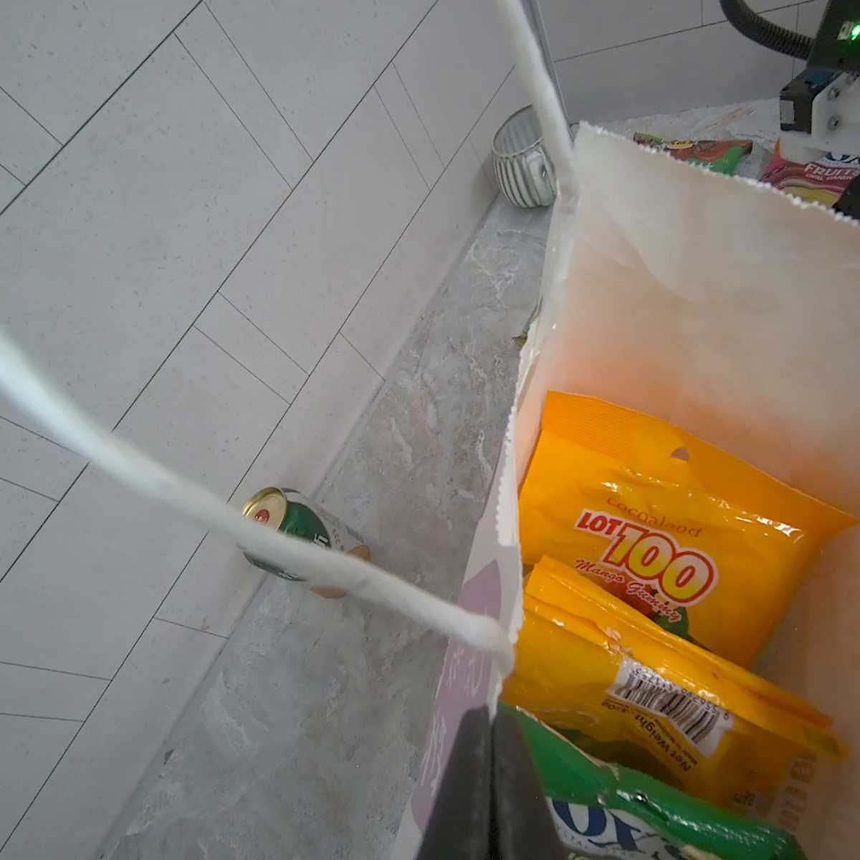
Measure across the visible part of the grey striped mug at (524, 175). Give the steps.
Real span ≈ 12.2 cm
Endpoints: (508, 119), (533, 206)
Span in pixels = √((533 - 508)² + (206 - 119)²) = 91 px
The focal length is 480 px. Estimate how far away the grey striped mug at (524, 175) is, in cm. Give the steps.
Depth = focal length · real span / span in pixels = 480 · 12.2 / 91 = 64.4 cm
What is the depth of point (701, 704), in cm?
19.1
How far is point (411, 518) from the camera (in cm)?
48.0
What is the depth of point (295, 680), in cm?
45.2
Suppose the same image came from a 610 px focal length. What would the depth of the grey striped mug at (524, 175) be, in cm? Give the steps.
Depth = focal length · real span / span in pixels = 610 · 12.2 / 91 = 81.8 cm
